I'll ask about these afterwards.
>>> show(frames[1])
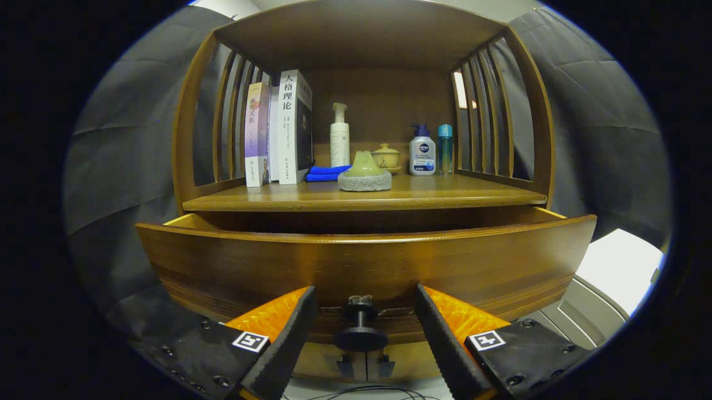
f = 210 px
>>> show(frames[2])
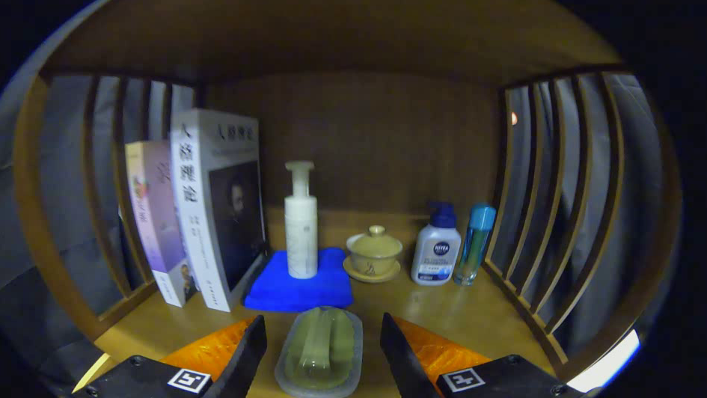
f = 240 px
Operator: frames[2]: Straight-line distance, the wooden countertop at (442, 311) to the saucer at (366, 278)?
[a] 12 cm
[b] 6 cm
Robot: a
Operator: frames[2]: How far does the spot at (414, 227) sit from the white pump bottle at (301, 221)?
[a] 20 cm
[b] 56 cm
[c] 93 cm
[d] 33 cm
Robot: a
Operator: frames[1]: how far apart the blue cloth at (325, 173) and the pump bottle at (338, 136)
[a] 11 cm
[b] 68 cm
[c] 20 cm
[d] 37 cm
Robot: a
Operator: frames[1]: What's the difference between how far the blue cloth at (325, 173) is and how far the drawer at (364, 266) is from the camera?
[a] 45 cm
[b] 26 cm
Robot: b
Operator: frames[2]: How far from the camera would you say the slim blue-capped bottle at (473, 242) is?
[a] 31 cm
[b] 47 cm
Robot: a
